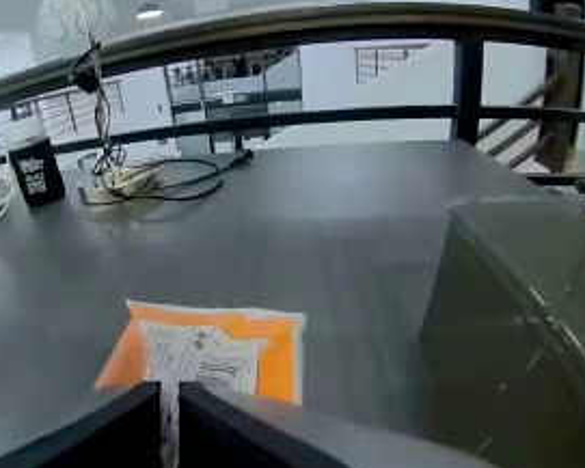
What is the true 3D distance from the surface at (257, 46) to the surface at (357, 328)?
62.9 centimetres

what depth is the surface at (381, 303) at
26.2 centimetres

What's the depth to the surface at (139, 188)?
46.3 centimetres

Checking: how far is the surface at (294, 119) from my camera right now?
76.6 centimetres

